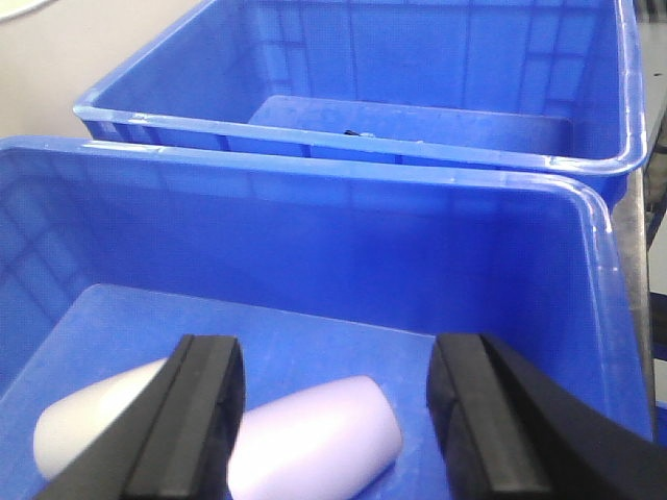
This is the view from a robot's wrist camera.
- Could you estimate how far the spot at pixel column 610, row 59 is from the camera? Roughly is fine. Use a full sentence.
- Seen from the camera, the spot at pixel column 610, row 59 lies at a depth of 42 centimetres.
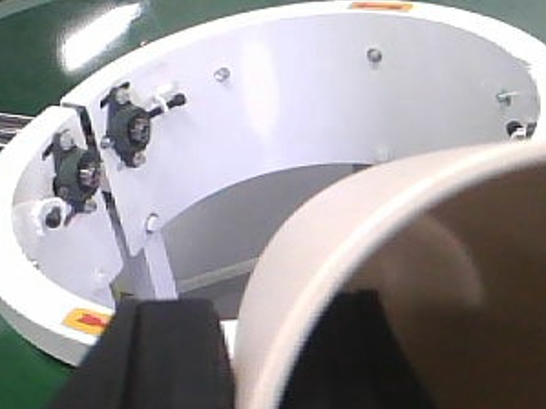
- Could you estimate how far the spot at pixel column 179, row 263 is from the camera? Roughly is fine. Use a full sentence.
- Seen from the camera, the spot at pixel column 179, row 263 lies at a depth of 117 centimetres.
